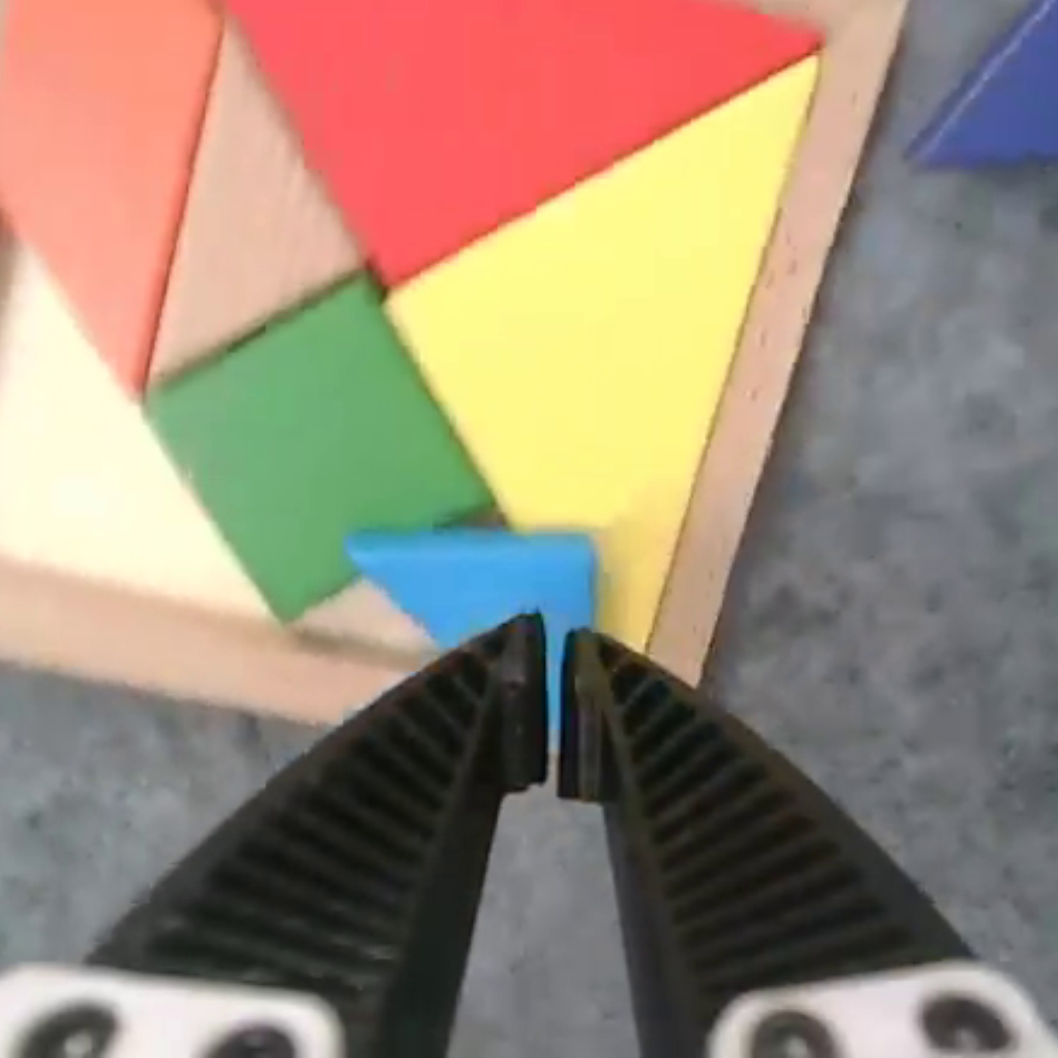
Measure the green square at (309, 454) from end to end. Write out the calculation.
Real size ≈ 3.4 cm
Opposite edges: (211, 511), (427, 387)
Size in pixels = √((427 - 211)² + (511 - 387)²) = 249 px
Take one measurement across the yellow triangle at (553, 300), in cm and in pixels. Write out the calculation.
Real size ≈ 4.2 cm
Opposite edges: (437, 265), (731, 354)
Size in pixels = √((731 - 437)² + (354 - 265)²) = 307 px
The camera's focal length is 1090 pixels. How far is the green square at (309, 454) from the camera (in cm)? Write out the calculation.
Depth = focal length × real size / size in pixels = 1090 × 3.4 / 249 = 14.9 cm
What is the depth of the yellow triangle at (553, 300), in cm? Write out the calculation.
Depth = focal length × real size / size in pixels = 1090 × 4.2 / 307 = 14.9 cm
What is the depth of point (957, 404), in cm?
16.8
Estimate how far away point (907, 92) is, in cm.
15.8
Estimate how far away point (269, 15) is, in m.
0.138
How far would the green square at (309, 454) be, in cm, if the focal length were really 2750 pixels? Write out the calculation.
Depth = focal length × real size / size in pixels = 2750 × 3.4 / 249 = 37.6 cm
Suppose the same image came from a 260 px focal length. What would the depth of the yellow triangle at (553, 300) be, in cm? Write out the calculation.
Depth = focal length × real size / size in pixels = 260 × 4.2 / 307 = 3.6 cm
